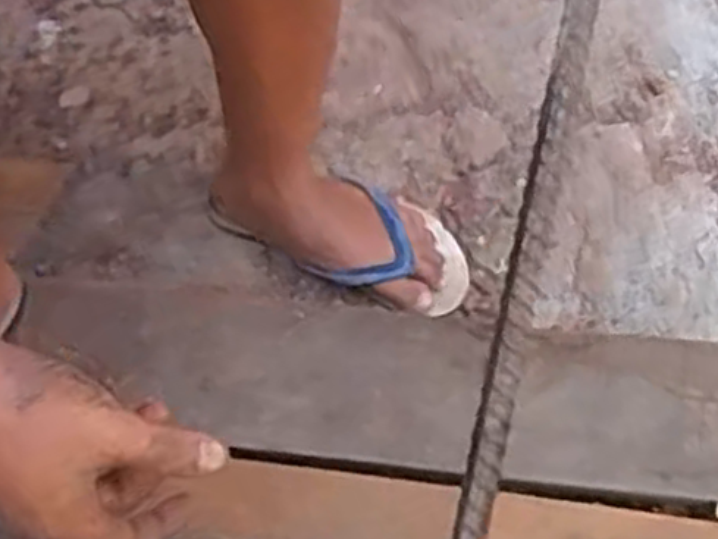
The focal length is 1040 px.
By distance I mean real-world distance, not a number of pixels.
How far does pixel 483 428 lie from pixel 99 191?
28.80 inches

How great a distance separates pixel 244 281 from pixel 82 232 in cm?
18.6

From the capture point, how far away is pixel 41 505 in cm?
44.7

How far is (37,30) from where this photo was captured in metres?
1.309

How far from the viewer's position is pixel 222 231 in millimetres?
1075

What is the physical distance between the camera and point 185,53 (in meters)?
1.235

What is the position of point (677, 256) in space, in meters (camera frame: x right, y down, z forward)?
(0.319, -0.013, 1.012)

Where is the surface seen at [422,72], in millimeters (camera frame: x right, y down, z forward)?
(72, -217, 1158)

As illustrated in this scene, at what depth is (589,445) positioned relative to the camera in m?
0.768

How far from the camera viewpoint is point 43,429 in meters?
0.435

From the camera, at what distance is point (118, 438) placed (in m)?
0.450

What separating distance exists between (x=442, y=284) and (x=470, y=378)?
248 millimetres

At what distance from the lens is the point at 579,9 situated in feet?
1.771

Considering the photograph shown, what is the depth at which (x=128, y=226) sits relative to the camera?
1.118m

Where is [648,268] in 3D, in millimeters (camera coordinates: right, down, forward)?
(289, -1, 1014)

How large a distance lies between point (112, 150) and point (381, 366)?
1.619ft

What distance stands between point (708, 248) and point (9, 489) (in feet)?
2.478

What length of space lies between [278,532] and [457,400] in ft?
0.533
